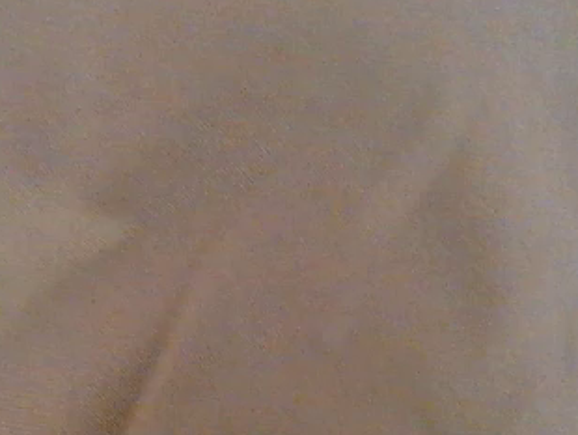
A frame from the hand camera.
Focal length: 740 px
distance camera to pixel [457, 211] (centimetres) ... 8.3
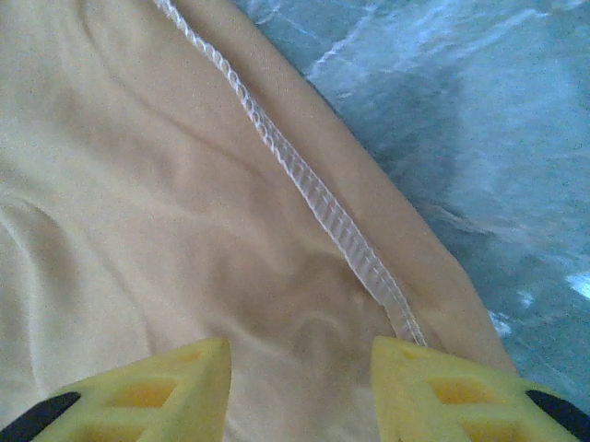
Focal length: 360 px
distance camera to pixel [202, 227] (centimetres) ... 10.0
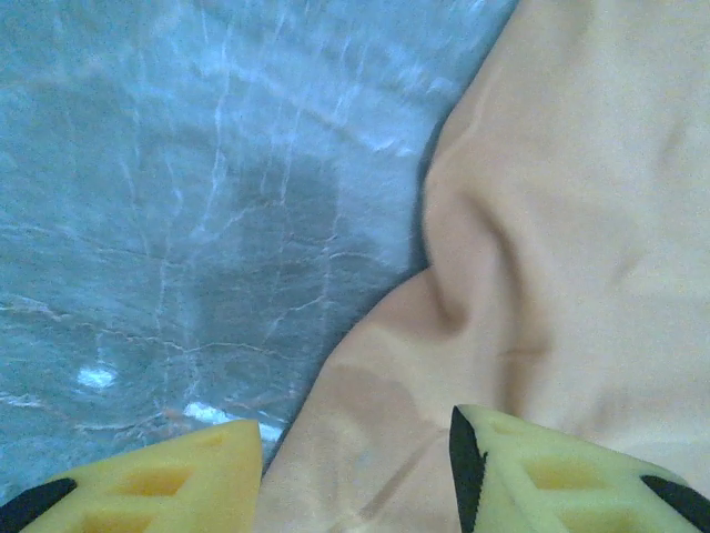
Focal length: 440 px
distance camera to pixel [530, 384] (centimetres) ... 14.2
